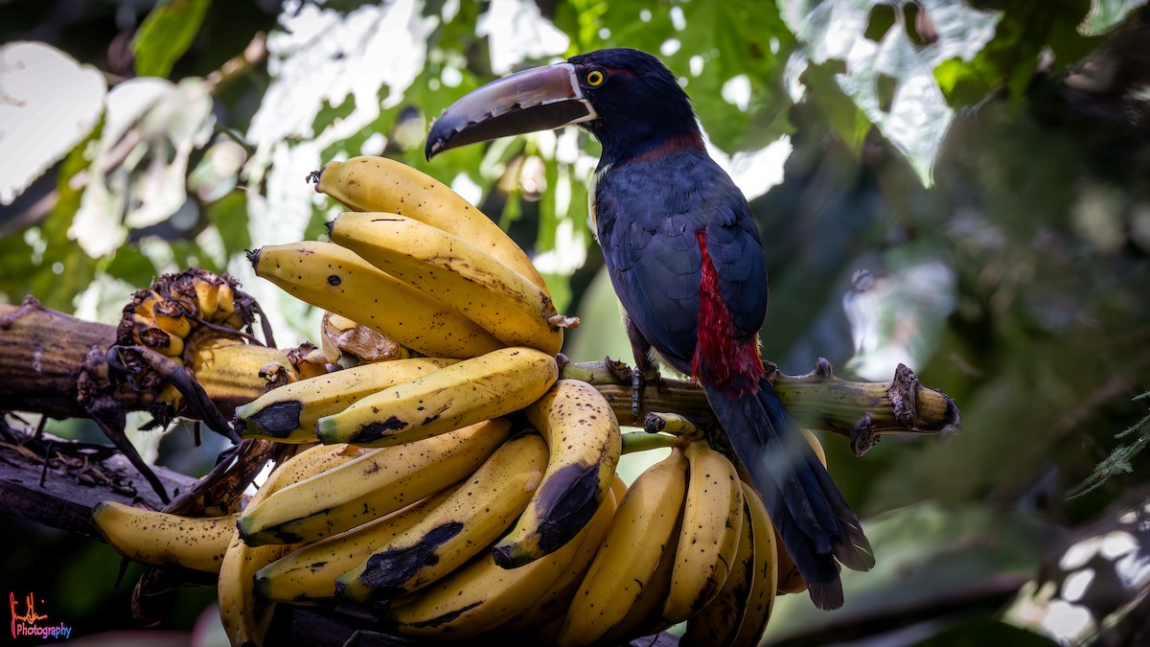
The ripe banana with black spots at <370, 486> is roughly 3.4 centimetres across.
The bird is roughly 11.3 centimetres across.
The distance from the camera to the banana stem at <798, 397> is 71.9 centimetres.
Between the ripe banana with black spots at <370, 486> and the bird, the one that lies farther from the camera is the bird.
